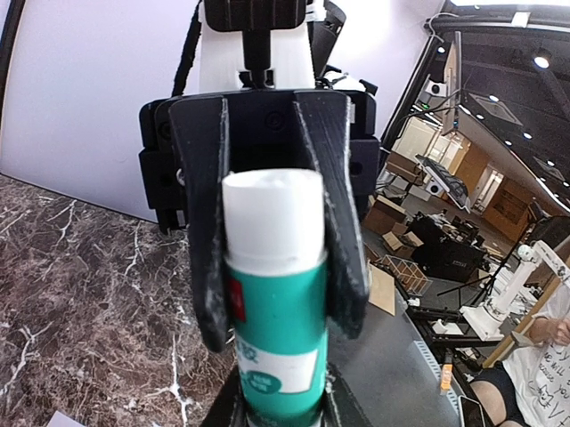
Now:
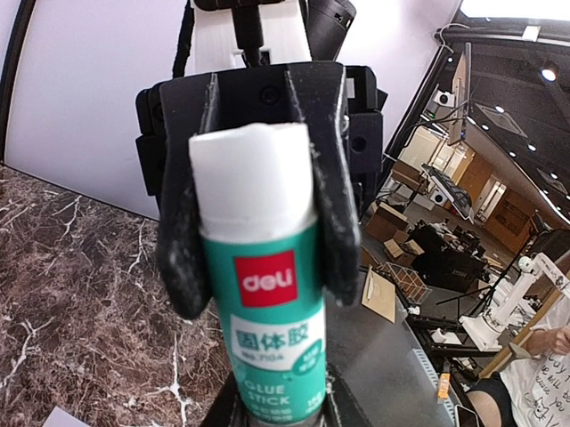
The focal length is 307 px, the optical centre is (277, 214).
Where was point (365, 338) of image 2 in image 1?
[365, 332]
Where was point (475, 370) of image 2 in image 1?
[478, 360]
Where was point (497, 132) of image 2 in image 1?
[492, 122]
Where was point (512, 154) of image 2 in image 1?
[508, 143]
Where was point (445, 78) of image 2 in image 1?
[437, 69]
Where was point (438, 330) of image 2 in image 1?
[439, 321]
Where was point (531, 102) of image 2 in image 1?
[525, 90]
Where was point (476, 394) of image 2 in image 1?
[479, 384]
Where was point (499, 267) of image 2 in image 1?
[498, 256]
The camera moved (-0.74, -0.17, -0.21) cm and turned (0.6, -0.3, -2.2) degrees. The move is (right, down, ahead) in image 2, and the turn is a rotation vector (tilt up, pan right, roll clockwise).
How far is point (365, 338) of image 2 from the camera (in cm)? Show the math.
Match in image 1: (365, 332)
Lens distortion: too large to triangulate
Depth ~ 64.6 cm
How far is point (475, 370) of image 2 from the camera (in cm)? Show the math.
Match in image 1: (478, 360)
Lens distortion: too large to triangulate
Depth ~ 191.1 cm
